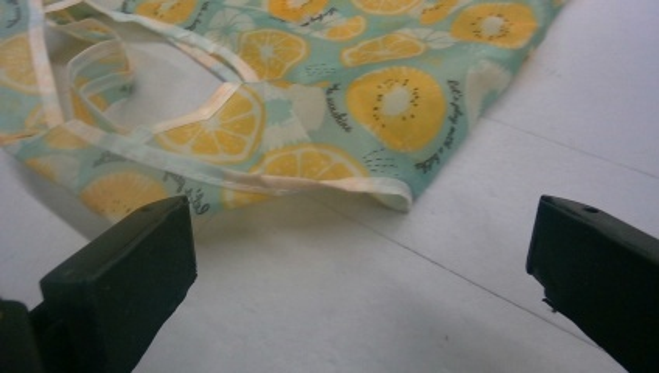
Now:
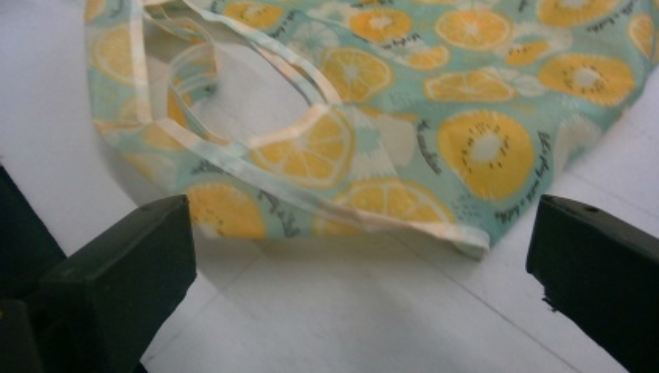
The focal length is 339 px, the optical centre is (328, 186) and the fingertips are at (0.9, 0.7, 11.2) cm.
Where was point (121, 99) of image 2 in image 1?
[26, 109]
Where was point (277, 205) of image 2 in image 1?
[183, 184]
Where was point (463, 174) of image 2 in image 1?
[375, 129]
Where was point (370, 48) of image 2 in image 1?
[286, 27]
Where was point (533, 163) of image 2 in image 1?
[446, 111]
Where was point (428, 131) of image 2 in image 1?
[336, 93]
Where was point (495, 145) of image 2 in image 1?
[405, 97]
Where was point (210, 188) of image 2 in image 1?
[114, 178]
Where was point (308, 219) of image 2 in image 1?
[217, 193]
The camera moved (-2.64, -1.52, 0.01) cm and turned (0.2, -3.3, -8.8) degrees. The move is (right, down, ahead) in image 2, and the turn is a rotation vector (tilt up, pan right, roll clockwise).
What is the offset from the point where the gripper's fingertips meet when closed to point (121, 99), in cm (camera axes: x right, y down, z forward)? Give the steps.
Match in image 1: (26, 109)
Lens distortion: small
Without the rotation = (26, 109) rotated by (-0.2, 3.3, 8.8) degrees = (74, 72)
Parallax in x = 74 - 121 = -47 px
Pixels from centre = 74 - 328 = -254 px
Depth = (focal length · move right - pixels from centre · move ahead) / parallax = (339 · (-2.64) - (-254) · 0.01) / (-47) = (-894.96 - (-2.54)) / (-47) = -892.42 / (-47) = 19.0 cm
Right of the camera ≈ -11.8 cm
Down from the camera ≈ -4.9 cm
From the fingertips = (right, down, depth) - fingertips = (-11.8, -4.9, 19.0) - (0.9, 0.7, 11.2) = (-12.7, -5.6, 7.8) cm
Would the fingertips close on that exact spot? no
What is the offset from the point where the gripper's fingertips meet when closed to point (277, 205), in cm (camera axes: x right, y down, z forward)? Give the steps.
Match in image 1: (183, 184)
Lens distortion: small
Without the rotation = (183, 184) rotated by (-0.2, 3.3, 8.8) degrees = (207, 165)
Parallax in x = 207 - 277 = -70 px
Pixels from centre = 207 - 328 = -121 px
Depth = (focal length · move right - pixels from centre · move ahead) / parallax = (339 · (-2.64) - (-121) · 0.01) / (-70) = (-894.96 - (-1.21)) / (-70) = -893.75 / (-70) = 12.8 cm
Right of the camera = (x - centre x) · depth / focal length = (277 - 328) · 12.8 / 339 = -1.9 cm
Down from the camera = (y - centre y) · depth / focal length = (205 - 186) · 12.8 / 339 = 0.7 cm
From the fingertips = (right, down, depth) - fingertips = (-1.9, 0.7, 12.8) - (0.9, 0.7, 11.2) = (-2.8, 0.0, 1.6) cm
Would the fingertips close on that exact spot? maybe
